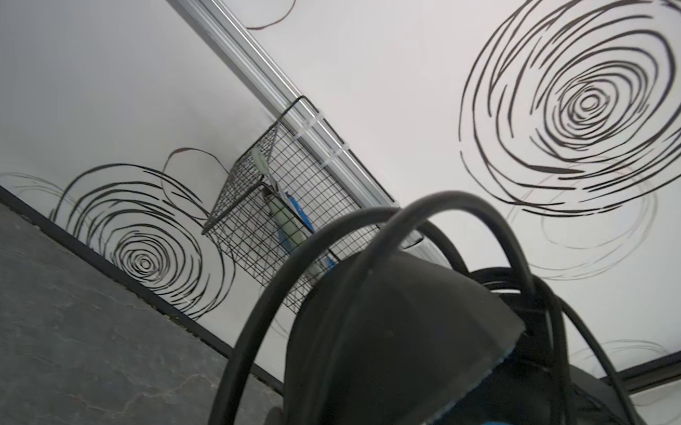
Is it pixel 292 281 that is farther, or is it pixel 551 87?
pixel 551 87

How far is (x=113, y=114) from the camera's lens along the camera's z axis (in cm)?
46.1

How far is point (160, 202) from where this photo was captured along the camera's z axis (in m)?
0.54

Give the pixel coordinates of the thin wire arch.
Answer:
(346, 252)

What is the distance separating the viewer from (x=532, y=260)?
0.59m

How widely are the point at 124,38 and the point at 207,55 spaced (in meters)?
0.11

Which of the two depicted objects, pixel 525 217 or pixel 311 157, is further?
pixel 525 217

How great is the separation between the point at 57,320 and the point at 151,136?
0.28 metres

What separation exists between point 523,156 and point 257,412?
598 mm

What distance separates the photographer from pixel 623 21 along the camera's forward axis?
16.51 inches

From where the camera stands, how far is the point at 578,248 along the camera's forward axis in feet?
1.90

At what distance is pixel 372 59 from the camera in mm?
433

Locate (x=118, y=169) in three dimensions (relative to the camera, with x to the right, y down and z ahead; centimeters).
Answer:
(-34.7, -6.3, 50.3)

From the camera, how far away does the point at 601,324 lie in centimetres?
66.7

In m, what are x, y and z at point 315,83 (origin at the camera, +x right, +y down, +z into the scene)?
(-0.036, -0.153, 0.445)

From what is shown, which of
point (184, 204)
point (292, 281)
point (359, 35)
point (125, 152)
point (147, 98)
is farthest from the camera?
point (184, 204)

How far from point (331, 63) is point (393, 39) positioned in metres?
0.07

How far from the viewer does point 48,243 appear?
0.48 meters
